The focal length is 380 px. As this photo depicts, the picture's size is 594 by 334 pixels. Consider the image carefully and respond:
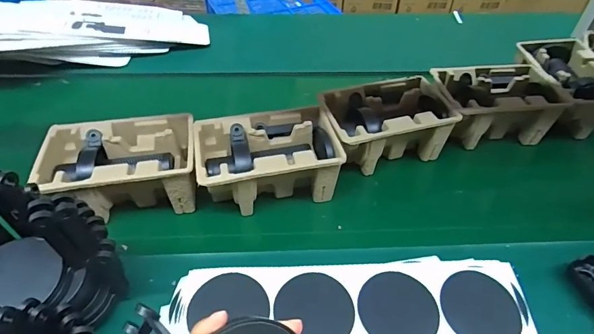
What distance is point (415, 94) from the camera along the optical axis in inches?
28.68

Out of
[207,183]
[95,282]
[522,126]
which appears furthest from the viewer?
[522,126]

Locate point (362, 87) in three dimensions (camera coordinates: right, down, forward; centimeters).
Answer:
(12.5, -15.2, 72.5)

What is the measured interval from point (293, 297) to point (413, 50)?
90.2 cm

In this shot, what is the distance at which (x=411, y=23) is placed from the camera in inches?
47.43

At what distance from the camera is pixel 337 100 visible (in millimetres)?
711

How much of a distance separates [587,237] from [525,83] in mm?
327

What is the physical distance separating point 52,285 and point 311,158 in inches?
14.25

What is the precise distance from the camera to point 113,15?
1055 millimetres

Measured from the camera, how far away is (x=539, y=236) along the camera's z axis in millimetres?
612

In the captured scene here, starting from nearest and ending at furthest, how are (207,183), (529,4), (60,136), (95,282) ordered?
(95,282) < (207,183) < (60,136) < (529,4)

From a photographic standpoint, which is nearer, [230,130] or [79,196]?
[79,196]

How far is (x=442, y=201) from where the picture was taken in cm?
69.1

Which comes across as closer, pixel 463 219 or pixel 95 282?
pixel 95 282

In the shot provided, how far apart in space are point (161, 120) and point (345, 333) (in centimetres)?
44.3

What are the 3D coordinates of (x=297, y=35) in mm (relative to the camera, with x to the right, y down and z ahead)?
(1, -401, 1162)

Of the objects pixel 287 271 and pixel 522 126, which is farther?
pixel 522 126

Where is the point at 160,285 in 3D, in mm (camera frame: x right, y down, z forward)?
(-194, 168, 543)

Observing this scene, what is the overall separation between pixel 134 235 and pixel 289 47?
28.36 inches

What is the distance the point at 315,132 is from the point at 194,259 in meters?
0.283

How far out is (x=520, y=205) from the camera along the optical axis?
68.6cm

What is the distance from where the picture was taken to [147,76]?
98.7 cm

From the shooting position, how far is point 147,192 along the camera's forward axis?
2.035ft
